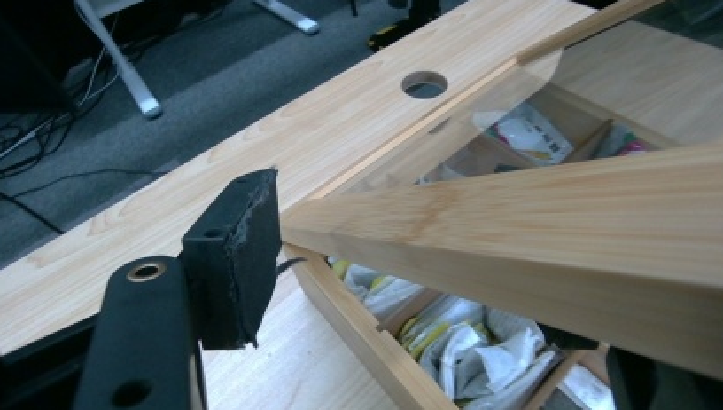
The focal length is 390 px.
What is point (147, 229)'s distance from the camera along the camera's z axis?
0.33 m

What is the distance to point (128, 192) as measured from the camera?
1.27 m

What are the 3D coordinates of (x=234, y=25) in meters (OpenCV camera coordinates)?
(-0.622, -0.879, 1.882)

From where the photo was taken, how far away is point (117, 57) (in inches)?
62.89

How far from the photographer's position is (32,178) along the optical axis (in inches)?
53.18

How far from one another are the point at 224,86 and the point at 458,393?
5.371 feet

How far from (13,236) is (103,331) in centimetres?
155.2

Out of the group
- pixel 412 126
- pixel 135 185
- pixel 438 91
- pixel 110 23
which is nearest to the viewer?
pixel 412 126

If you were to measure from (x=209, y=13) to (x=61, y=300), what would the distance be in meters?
2.07

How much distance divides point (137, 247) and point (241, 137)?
0.14m

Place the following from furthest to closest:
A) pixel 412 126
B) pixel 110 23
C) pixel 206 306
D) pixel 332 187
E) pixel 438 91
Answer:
pixel 110 23, pixel 438 91, pixel 412 126, pixel 332 187, pixel 206 306

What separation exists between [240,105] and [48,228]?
753 millimetres

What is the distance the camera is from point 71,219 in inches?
48.13

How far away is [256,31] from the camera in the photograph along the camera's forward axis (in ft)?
6.01

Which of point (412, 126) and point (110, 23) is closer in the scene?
point (412, 126)

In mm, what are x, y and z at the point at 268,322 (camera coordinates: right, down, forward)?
(-67, 84, 274)

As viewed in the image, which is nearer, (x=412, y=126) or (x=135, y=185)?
(x=412, y=126)

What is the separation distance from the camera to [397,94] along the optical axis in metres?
0.41

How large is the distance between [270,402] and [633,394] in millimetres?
227

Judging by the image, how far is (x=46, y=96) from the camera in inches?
52.02

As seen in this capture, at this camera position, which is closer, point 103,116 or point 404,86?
point 404,86

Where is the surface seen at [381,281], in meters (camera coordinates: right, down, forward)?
(0.013, 0.047, 0.239)

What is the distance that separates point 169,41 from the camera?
72.73 inches
